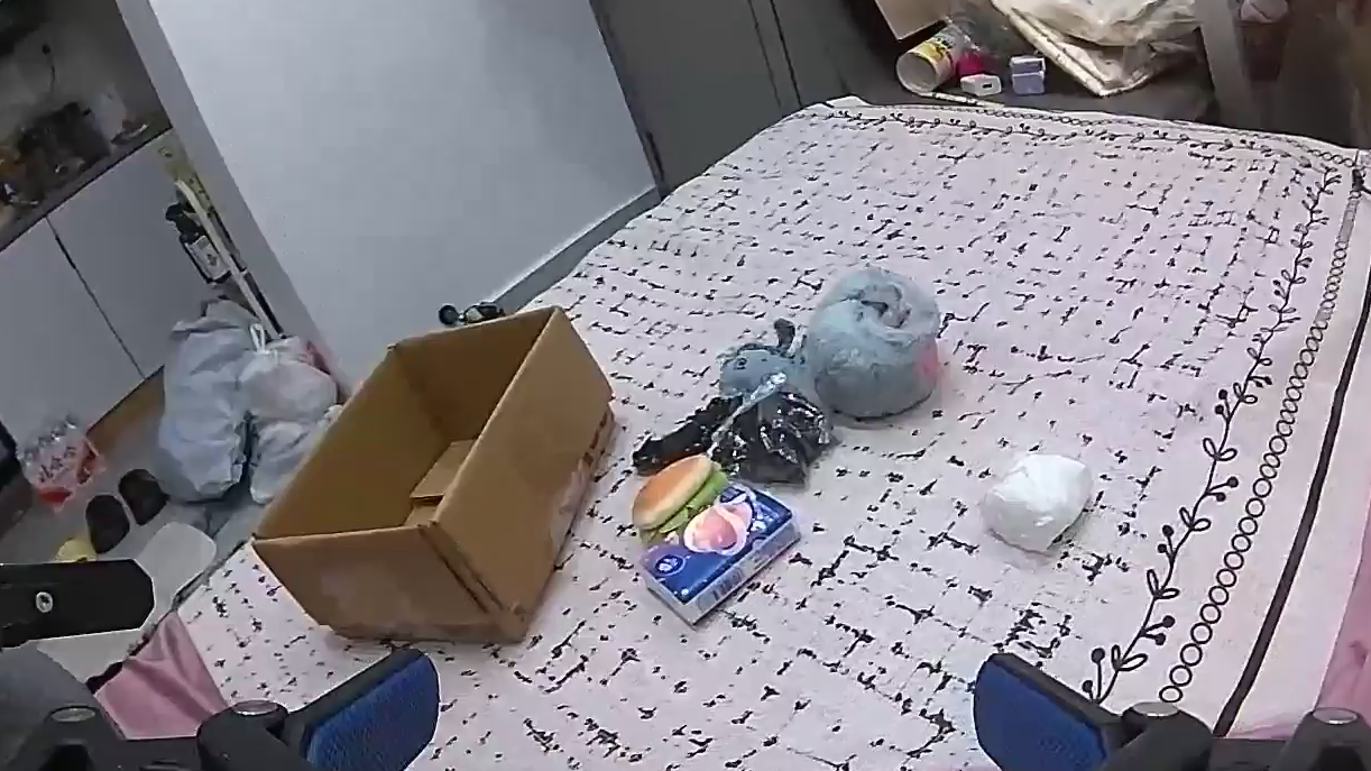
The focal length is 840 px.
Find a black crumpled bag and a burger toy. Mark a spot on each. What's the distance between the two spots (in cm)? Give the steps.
Black crumpled bag: at (770, 434), depth ≈ 45.9 cm
Burger toy: at (678, 496), depth ≈ 43.5 cm
Offset in the image plane ≈ 5.9 cm
Depth offset = 45.9 - 43.5 = 2.4 cm
Straight-line distance = √(offset in the image plane² + depth offset²) = √(5.9² + 2.4²) = 6.4 cm
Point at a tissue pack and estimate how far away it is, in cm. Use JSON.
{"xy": [723, 552], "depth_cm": 39.8}
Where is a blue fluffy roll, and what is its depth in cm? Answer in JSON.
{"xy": [876, 361], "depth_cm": 43.9}
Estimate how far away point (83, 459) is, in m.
1.943
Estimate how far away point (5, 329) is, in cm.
181.1
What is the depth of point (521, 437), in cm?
46.0
